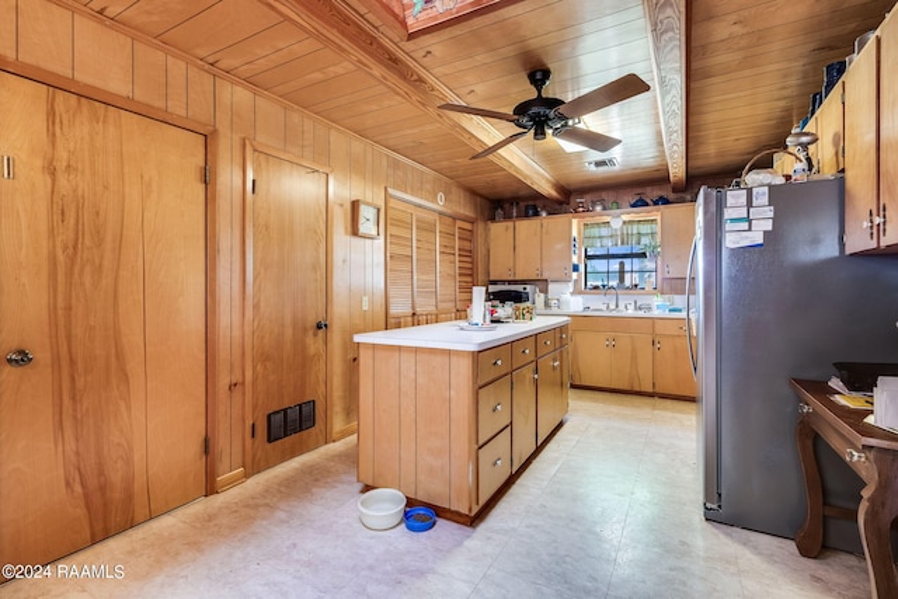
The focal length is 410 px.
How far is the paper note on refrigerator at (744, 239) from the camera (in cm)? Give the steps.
Edges: (725, 240), (763, 238)
True size ~ 18.7 cm
Size in pixels = sqrt((763 - 725)**2 + (240 - 238)**2) = 38 px
Distance = focal length * true size / size in pixels = 410 * 18.7 / 38 = 201.8 cm
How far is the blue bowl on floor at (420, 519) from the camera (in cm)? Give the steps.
Edges: (403, 520), (436, 520)
True size ~ 16.4 cm
Size in pixels = 436 - 403 = 33 px
Distance = focal length * true size / size in pixels = 410 * 16.4 / 33 = 203.8 cm
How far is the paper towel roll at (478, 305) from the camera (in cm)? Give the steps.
Edges: (479, 285), (477, 324)
True size ~ 26.2 cm
Size in pixels = sqrt((479 - 477)**2 + (324 - 285)**2) = 39 px
Distance = focal length * true size / size in pixels = 410 * 26.2 / 39 = 275.4 cm
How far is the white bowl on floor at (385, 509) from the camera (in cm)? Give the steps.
Edges: (357, 506), (406, 506)
True size ~ 24.5 cm
Size in pixels = 406 - 357 = 49 px
Distance = focal length * true size / size in pixels = 410 * 24.5 / 49 = 205.0 cm
